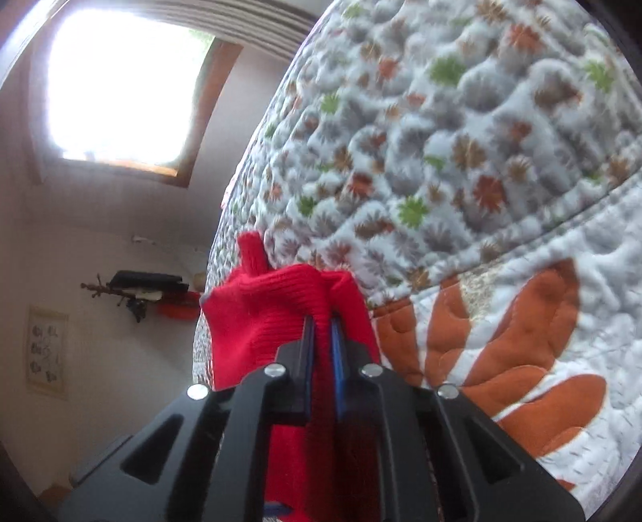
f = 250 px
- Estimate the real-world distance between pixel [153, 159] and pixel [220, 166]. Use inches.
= 27.7
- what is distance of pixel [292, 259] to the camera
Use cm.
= 17.8
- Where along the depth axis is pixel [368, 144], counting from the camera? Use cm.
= 10.4
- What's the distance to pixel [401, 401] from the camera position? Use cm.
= 6.0
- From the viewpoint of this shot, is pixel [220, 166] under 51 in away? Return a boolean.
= false
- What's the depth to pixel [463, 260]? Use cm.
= 8.4
